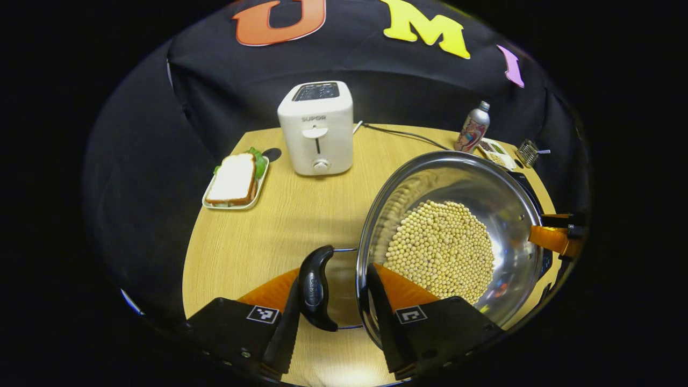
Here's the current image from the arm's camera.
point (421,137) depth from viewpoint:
37.7 centimetres
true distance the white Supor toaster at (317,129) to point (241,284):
26.6 centimetres
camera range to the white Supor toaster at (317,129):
21.9 centimetres
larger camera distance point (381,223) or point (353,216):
Point (353,216)
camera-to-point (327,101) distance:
18.9 centimetres
